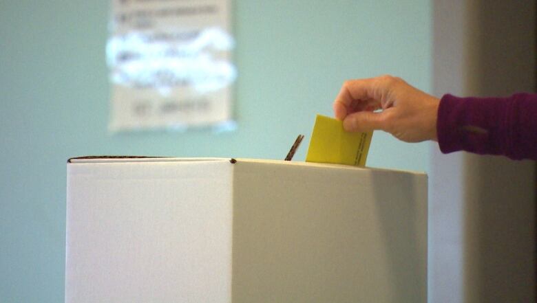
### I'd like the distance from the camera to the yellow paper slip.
The camera is separated from the yellow paper slip by 108.5 centimetres.

